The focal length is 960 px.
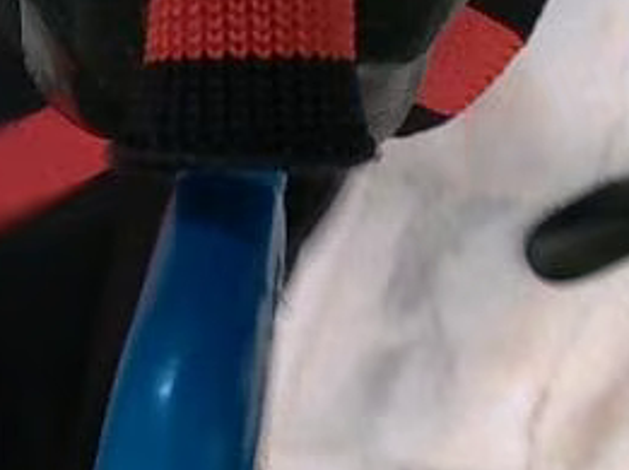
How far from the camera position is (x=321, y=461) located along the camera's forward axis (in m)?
0.92

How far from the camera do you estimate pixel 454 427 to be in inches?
35.31

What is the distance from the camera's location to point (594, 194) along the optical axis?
789 millimetres

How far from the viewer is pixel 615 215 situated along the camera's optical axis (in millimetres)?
767

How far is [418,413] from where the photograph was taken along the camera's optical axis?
0.90 m

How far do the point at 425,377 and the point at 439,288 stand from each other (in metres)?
0.09

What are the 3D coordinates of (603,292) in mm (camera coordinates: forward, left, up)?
(834, -240, -48)

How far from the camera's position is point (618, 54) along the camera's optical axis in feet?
2.51

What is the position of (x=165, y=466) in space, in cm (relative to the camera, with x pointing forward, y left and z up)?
(7.3, 1.1, -1.8)

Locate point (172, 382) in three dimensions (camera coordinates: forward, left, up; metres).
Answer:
(0.074, 0.011, -0.011)

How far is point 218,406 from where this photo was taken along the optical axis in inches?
2.97

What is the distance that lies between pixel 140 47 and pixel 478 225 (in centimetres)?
75.5

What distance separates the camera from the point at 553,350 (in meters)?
0.86

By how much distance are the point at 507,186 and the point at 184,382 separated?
749 millimetres

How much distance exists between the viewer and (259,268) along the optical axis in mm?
80

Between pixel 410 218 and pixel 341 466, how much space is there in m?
0.26
